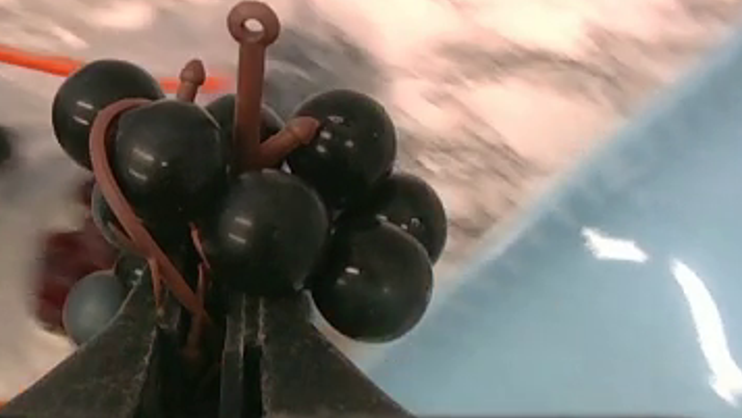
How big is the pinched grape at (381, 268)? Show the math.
Physical size: about 2.0 cm
Edges: (349, 335), (401, 230)
Size in the image = sqrt((401 - 349)^2 + (335 - 230)^2) = 117 px
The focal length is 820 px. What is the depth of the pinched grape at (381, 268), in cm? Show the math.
Distance = focal length * physical size / size in the image = 820 * 2.0 / 117 = 14.0 cm
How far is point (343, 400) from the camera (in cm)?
8.0
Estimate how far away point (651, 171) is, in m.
0.379
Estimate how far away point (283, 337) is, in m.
0.100
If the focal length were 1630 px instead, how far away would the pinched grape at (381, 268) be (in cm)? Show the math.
Distance = focal length * physical size / size in the image = 1630 * 2.0 / 117 = 27.9 cm
